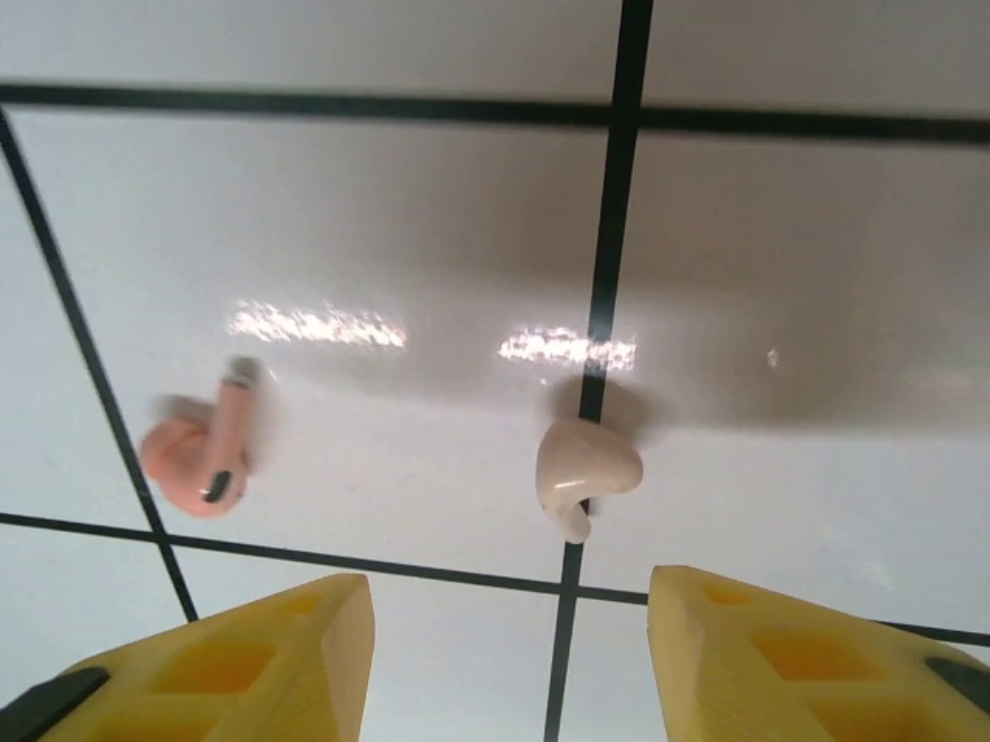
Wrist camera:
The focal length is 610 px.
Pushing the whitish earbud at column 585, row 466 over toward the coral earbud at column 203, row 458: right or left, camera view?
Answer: Left
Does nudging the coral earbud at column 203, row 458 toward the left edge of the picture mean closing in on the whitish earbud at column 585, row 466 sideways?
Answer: No
